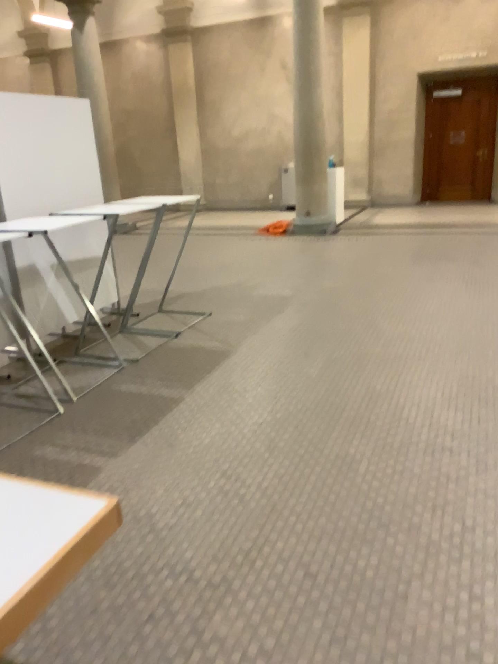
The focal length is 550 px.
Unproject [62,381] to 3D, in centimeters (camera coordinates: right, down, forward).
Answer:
(-120, 37, 354)

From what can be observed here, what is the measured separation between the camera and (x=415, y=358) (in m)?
3.82

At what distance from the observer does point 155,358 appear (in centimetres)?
414

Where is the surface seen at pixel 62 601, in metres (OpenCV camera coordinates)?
(-0.66, 0.99, 1.95)

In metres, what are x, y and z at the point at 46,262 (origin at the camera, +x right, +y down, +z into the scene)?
(-1.58, -0.49, 4.29)

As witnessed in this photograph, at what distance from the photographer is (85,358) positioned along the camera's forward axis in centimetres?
418

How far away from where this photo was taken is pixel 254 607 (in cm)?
184

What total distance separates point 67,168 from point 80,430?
242 cm

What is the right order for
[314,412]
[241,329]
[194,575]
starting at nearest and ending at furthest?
[194,575], [314,412], [241,329]

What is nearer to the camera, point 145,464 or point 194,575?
point 194,575

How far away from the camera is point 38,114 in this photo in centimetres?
420

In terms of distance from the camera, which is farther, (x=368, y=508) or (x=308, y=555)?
(x=368, y=508)

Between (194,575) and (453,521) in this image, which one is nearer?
(194,575)

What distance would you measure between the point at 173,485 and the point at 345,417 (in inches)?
42.5

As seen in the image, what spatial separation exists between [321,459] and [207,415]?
794 millimetres

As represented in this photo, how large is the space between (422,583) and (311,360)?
2142 mm

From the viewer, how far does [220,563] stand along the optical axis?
2.05m

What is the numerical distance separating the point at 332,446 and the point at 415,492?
522 millimetres

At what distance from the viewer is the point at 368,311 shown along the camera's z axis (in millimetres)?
4762

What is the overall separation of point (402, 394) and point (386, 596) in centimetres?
163

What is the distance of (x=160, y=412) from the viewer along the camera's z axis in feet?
10.8

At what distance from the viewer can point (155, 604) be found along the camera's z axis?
187cm

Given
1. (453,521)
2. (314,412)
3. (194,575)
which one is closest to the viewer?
(194,575)
